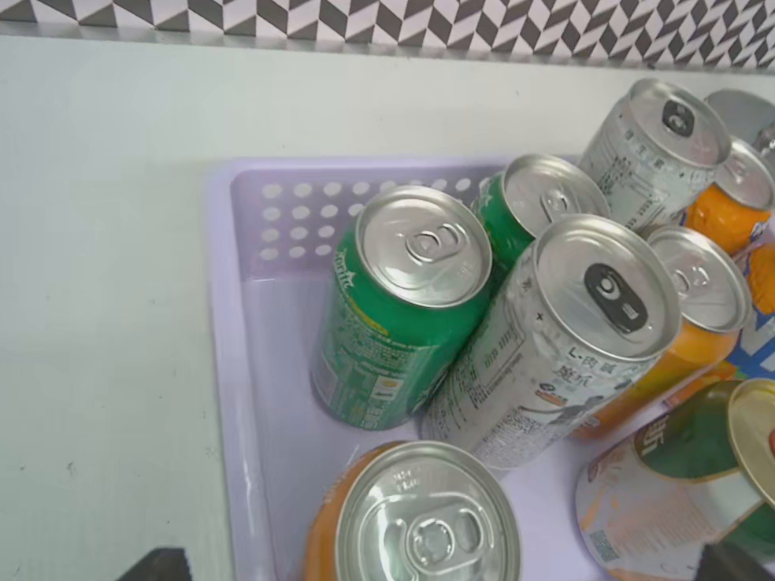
If the image were flipped left-to-right, on which side of the orange can located at [411, 548] would the silver can located at [580, 325] be, right or left? Left
If the green can located at [406, 309] is nudged a bit to the left in the camera view, does the horizontal gap between it and the silver can located at [580, 325] shrink? No
